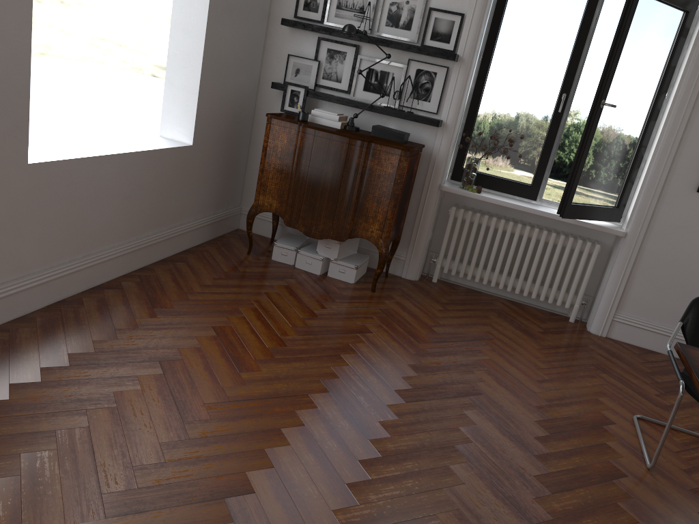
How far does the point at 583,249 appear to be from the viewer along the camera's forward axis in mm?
5190

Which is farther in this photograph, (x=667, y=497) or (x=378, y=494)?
(x=667, y=497)

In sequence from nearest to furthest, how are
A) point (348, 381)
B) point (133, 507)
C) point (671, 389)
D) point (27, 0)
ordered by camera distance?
point (133, 507)
point (27, 0)
point (348, 381)
point (671, 389)

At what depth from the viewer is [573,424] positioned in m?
3.58

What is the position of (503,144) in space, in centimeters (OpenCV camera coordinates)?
(134, -114, 526)

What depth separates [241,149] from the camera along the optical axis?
18.2 feet

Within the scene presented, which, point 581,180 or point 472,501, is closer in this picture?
point 472,501

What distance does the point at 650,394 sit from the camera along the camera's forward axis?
4.21 m

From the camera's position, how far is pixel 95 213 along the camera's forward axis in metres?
3.84

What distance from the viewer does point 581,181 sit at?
4701mm

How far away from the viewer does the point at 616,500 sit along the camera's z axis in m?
2.95

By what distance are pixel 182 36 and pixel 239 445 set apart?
10.4 feet

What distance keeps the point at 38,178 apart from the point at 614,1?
6979 millimetres

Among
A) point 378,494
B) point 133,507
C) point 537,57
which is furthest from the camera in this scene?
point 537,57

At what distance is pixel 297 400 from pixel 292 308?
121 centimetres

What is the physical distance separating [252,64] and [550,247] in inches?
119

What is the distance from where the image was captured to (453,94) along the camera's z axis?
4.98 meters

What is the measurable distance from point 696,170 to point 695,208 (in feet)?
0.97

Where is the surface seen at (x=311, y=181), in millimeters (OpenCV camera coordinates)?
(-302, -746, 4831)

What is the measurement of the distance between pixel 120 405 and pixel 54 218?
1.31 m

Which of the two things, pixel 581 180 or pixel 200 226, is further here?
pixel 200 226

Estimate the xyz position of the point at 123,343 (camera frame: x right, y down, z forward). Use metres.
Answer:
(-1.27, 0.38, 3.40)

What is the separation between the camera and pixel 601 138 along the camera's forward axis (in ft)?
15.2
